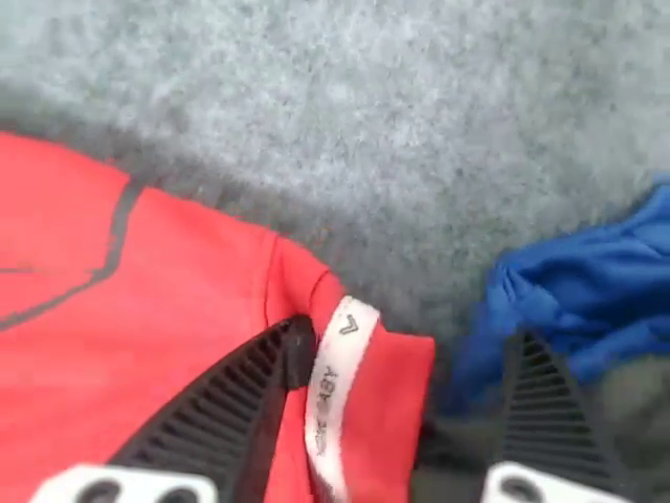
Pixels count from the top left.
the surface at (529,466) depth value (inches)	3.1
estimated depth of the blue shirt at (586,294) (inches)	5.6
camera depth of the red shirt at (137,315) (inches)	5.2
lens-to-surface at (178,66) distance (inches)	5.1
